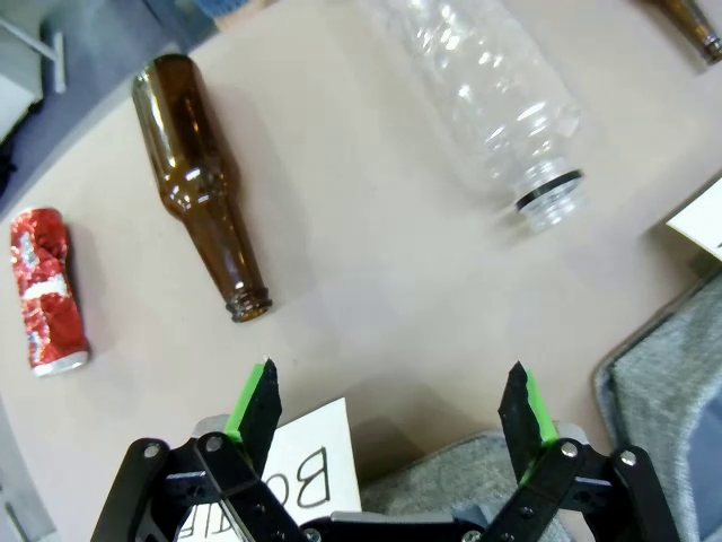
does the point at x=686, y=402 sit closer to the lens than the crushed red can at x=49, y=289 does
Yes.

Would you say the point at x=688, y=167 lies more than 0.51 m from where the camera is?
No.

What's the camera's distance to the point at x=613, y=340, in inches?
Around 8.8 in.

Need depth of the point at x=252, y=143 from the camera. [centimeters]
Around 27.0 cm.

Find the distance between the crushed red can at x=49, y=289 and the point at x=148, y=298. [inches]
Around 3.3 in.

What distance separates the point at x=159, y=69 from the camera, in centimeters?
Around 23.2 cm.

